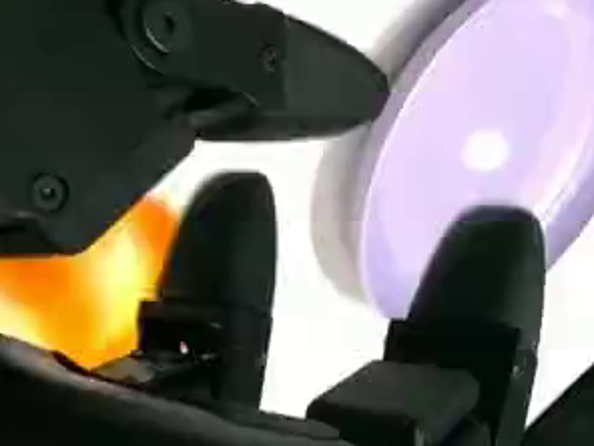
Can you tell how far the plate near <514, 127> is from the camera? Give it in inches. 15.0
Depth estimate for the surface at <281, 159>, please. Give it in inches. 12.0
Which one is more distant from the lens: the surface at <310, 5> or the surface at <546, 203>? surface at <546, 203>
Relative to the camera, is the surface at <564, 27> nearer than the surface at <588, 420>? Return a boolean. True
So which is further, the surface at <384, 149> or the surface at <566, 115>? surface at <566, 115>
